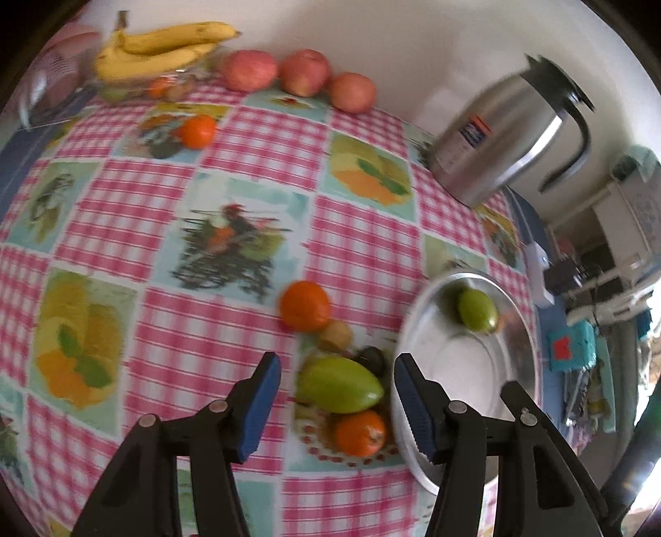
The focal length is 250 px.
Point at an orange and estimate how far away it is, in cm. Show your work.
Location: (304, 300)
Edges: (279, 306), (330, 306)
Span in pixels = 330 - 279 = 51 px
Actual span ≈ 3.4 cm
Distance from the camera = focal length × actual span / span in pixels = 250 × 3.4 / 51 = 16.7 cm
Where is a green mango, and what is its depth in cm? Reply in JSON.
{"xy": [334, 383], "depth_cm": 15.2}
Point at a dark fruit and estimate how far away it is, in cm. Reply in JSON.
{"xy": [370, 357], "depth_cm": 17.9}
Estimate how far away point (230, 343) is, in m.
0.165
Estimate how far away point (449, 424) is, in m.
0.065
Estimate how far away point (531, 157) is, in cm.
22.6
